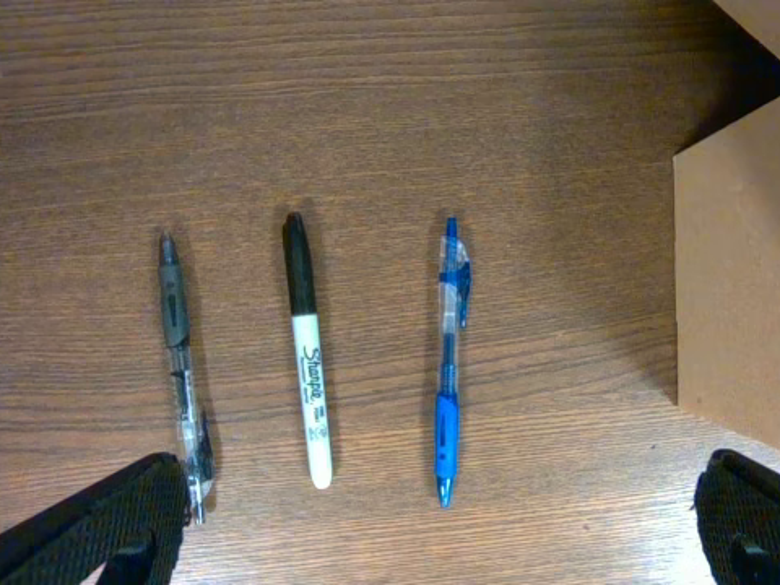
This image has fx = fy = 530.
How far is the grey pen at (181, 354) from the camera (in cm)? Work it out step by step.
Real size ~ 13.8 cm
Endpoints: (164, 235), (204, 508)
Size in the image = sqrt((204 - 164)**2 + (508 - 235)**2) = 276 px
Depth = focal length * real size / size in the image = 530 * 13.8 / 276 = 26.5 cm
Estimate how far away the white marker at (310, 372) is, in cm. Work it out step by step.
Real size ~ 13.7 cm
Endpoints: (292, 213), (323, 488)
Size in the image = sqrt((323 - 292)**2 + (488 - 213)**2) = 277 px
Depth = focal length * real size / size in the image = 530 * 13.7 / 277 = 26.2 cm
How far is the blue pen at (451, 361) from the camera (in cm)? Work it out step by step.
Real size ~ 13.9 cm
Endpoints: (447, 506), (456, 230)
Size in the image = sqrt((456 - 447)**2 + (506 - 230)**2) = 276 px
Depth = focal length * real size / size in the image = 530 * 13.9 / 276 = 26.7 cm
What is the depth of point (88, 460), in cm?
26.1
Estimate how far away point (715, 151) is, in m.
0.24
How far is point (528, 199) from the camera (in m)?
0.28
